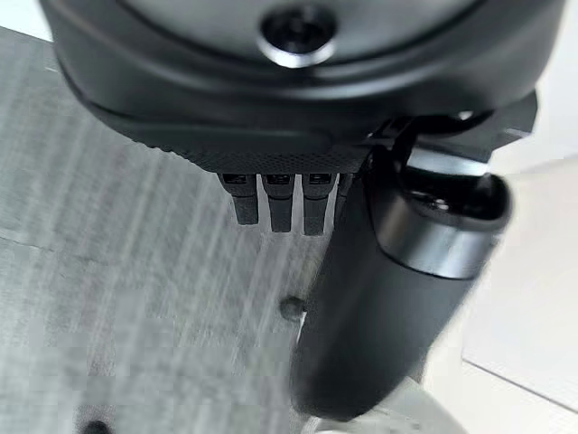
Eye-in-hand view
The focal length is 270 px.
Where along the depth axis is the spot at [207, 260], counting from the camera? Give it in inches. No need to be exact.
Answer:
23 inches.
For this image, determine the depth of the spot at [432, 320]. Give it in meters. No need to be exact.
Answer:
0.06 meters.
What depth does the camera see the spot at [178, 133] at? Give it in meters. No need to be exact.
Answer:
0.06 meters.
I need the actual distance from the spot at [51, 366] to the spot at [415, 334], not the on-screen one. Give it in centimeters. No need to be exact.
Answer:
72 centimeters.
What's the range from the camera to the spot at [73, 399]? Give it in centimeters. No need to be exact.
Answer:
53 centimeters.
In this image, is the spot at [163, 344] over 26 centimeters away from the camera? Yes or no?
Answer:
Yes.
